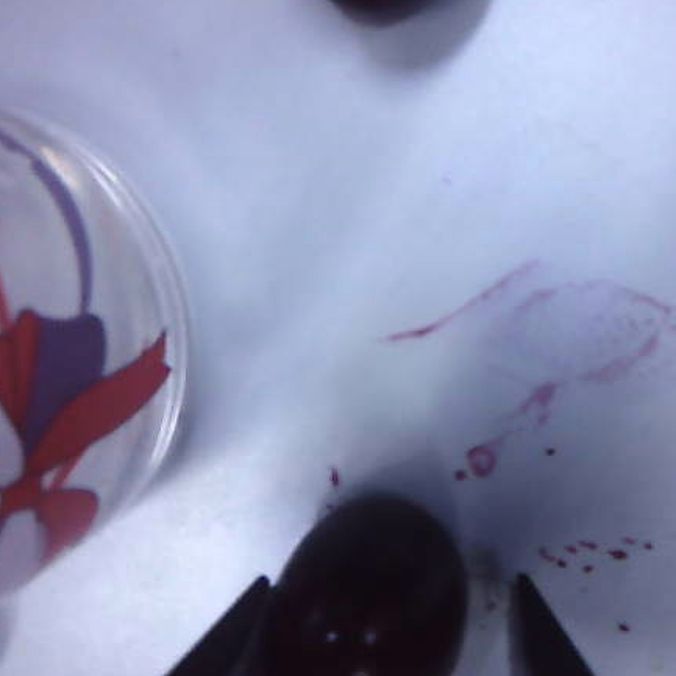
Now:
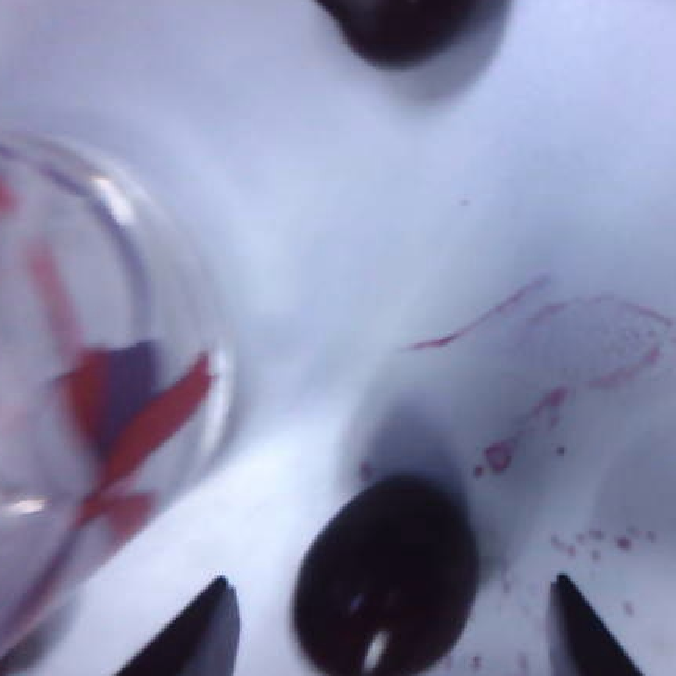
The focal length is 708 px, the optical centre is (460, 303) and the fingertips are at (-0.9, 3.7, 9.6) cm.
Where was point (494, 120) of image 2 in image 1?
[480, 90]
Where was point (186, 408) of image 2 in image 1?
[134, 399]
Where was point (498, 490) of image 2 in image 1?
[482, 498]
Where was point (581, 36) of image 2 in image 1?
[575, 3]
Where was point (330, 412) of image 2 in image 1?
[295, 414]
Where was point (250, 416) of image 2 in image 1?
[206, 418]
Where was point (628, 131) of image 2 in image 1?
[623, 105]
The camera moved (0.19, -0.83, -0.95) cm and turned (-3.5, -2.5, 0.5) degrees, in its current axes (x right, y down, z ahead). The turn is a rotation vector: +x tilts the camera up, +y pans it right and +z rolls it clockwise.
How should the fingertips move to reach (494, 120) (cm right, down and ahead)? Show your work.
In image 1: (480, 90)
Lens distortion: small
With the camera's turn undone = (480, 90) rotated by (3.5, 2.5, -0.5) degrees = (510, 41)
Shift in y = 41 - 120 = -79 px
Pixels from centre = 41 - 303 = -262 px
Depth = (focal length · move down - pixels from centre · move ahead) / shift = (708 · (-0.83) - (-262) · (-0.95)) / (-79) = (-587.64 - 248.9) / (-79) = -836.54 / (-79) = 10.6 cm
Right of the camera = (x - centre x) · depth / focal length = (494 - 460) · 10.6 / 708 = 0.5 cm
Down from the camera = (y - centre y) · depth / focal length = (120 - 303) · 10.6 / 708 = -2.7 cm
From the fingertips = (right, down, depth) - fingertips = (0.5, -2.7, 10.6) - (-0.9, 3.7, 9.6) = (1.4, -6.4, 1.0) cm
Is that point where the fingertips would close? no
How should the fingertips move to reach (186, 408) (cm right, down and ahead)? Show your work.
In image 1: (134, 399)
Lens distortion: small
With the camera's turn undone = (134, 399) rotated by (3.5, 2.5, -0.5) degrees = (173, 357)
Shift in y = 357 - 408 = -51 px
Pixels from centre = 357 - 303 = 54 px
Depth = (focal length · move down - pixels from centre · move ahead) / shift = (708 · (-0.83) - 54 · (-0.95)) / (-51) = (-587.64 - (-51.3)) / (-51) = -536.34 / (-51) = 10.5 cm
Right of the camera = (x - centre x) · depth / focal length = (186 - 460) · 10.5 / 708 = -4.1 cm
Down from the camera = (y - centre y) · depth / focal length = (408 - 303) · 10.5 / 708 = 1.6 cm
From the fingertips = (right, down, depth) - fingertips = (-4.1, 1.6, 10.5) - (-0.9, 3.7, 9.6) = (-3.2, -2.1, 0.9) cm
Is that point where the fingertips would close? no
